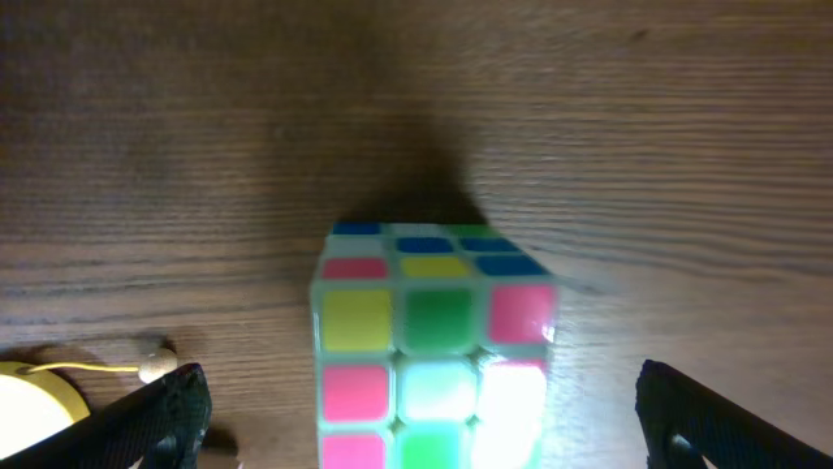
From which side of the photo should a sideways-moving cover start so that the cube at (x=435, y=298) stays visible longer than the yellow disc, left or right?
A. right B. left
Answer: B
If a tool sits on the left side of the yellow disc in the camera's view and pushes it sideways, will the yellow disc move away from the gripper?
A. yes B. no
Answer: B
Counting pixel rows from the top of the image, which of the cube at (x=435, y=298) or the yellow disc has the higher row index?
A. the yellow disc B. the cube
Answer: A
For a loop over y counting up from 0 in top-left-origin pixel coordinates, which is reached first, the cube at (x=435, y=298) or the yellow disc?
A. the cube B. the yellow disc
Answer: A
Suppose the cube at (x=435, y=298) were placed in the yellow disc's spot. Would it appear larger in the camera image than it does now?
A. no B. yes
Answer: A
